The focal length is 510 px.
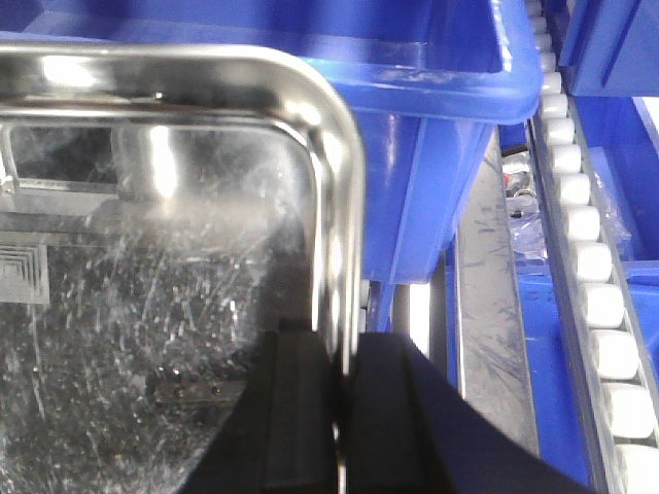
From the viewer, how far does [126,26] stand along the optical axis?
59.1 centimetres

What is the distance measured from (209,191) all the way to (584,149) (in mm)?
369

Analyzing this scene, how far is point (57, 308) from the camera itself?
175 mm

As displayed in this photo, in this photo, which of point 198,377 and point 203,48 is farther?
point 198,377

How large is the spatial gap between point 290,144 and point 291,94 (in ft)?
0.06

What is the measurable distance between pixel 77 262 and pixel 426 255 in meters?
0.24

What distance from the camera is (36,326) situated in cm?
17.6

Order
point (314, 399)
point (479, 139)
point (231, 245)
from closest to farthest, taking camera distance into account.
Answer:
point (314, 399) → point (231, 245) → point (479, 139)

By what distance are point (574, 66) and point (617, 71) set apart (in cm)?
3.9

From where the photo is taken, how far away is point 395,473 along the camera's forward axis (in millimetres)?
75

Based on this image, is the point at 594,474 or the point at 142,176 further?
the point at 594,474

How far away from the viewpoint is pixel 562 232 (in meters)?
0.37

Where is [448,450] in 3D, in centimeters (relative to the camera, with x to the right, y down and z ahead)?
(1.7, 3.1, 7.2)

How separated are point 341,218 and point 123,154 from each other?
71 mm

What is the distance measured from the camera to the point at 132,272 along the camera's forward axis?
0.17 m

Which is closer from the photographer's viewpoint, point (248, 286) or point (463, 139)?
point (248, 286)

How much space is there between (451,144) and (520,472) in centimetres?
19.9

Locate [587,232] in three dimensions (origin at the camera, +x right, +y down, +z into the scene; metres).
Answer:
(0.182, 0.001, 0.364)

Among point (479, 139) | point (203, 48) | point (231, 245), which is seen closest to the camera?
point (203, 48)

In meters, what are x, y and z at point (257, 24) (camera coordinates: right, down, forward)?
(-0.081, -0.237, 0.586)

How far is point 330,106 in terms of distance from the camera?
0.469ft

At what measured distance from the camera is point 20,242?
0.577 ft

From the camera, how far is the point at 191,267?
0.546 feet
